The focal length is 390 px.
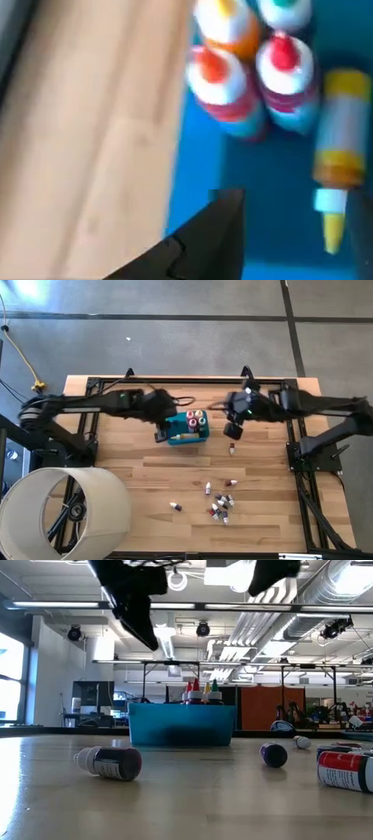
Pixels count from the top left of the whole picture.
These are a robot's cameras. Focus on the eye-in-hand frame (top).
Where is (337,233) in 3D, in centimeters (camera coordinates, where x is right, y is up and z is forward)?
(9.3, -5.8, 23.0)

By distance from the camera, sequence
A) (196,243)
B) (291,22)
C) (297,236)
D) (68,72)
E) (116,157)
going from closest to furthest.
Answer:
(196,243)
(291,22)
(297,236)
(116,157)
(68,72)

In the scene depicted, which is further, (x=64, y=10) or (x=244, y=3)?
(x=64, y=10)

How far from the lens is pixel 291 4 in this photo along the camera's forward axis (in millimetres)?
202

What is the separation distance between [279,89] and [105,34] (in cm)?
20.4

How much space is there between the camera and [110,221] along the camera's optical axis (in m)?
0.312

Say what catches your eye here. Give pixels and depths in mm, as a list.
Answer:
- food coloring bottles [260, 64]: 206 mm
- blue tub [266, 208]: 269 mm
- yellow bottle [340, 154]: 229 mm

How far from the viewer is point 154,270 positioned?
0.210ft

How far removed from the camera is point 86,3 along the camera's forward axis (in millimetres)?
370

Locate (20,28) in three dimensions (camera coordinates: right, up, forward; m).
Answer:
(-0.142, 0.098, 0.376)

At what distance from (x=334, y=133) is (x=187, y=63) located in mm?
140

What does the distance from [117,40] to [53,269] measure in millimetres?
189

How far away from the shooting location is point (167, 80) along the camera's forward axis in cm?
32.5

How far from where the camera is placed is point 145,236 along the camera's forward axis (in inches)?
11.81

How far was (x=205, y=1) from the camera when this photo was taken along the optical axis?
20.6 centimetres

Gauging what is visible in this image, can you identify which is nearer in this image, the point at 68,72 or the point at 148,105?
the point at 148,105

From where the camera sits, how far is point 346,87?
0.236m

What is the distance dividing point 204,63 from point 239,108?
0.109 ft
